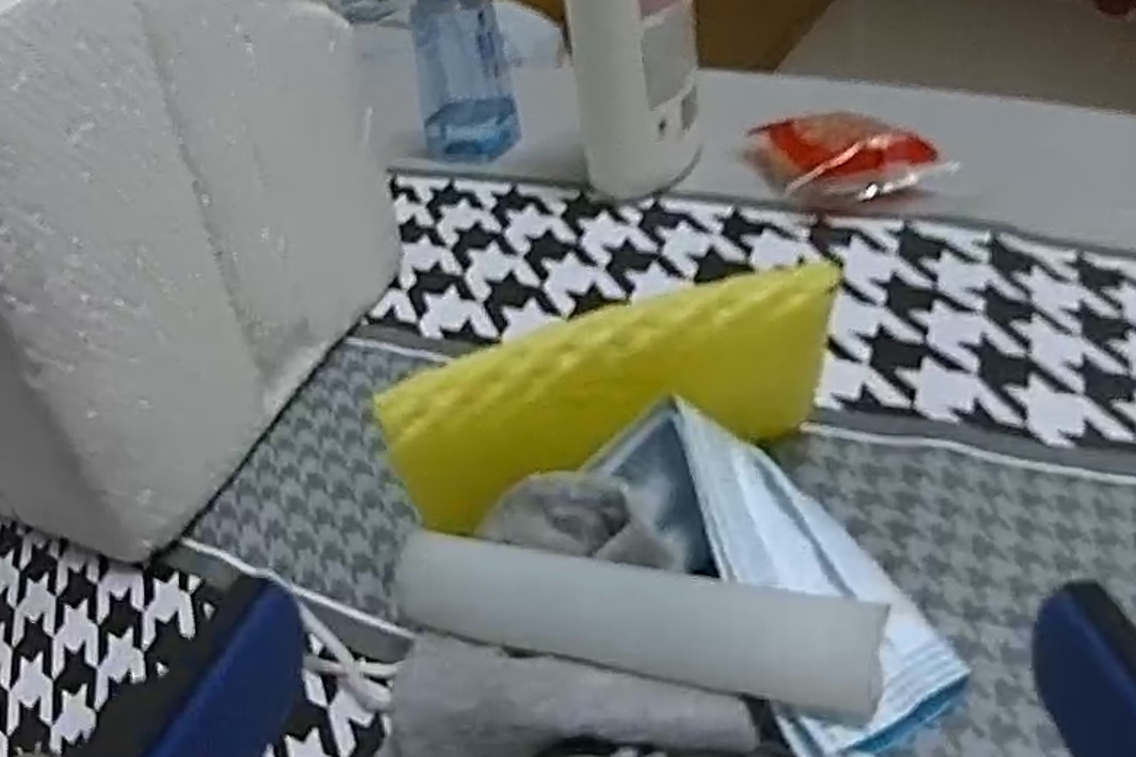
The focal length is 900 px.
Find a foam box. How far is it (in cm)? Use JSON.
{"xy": [125, 157], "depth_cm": 20.3}
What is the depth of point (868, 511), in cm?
23.3
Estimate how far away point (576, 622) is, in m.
0.179
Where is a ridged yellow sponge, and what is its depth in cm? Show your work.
Pixel: (740, 348)
Edges: (394, 464), (828, 329)
Size in the image = √((828 − 394)² + (464 − 329)²) = 455 px
True size ≈ 10.9 cm
Distance from the camera = focal length × true size ÷ size in the image = 900 × 10.9 ÷ 455 = 21.6 cm
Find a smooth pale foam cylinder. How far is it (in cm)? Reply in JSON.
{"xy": [733, 638], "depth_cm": 17.1}
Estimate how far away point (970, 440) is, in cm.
25.0
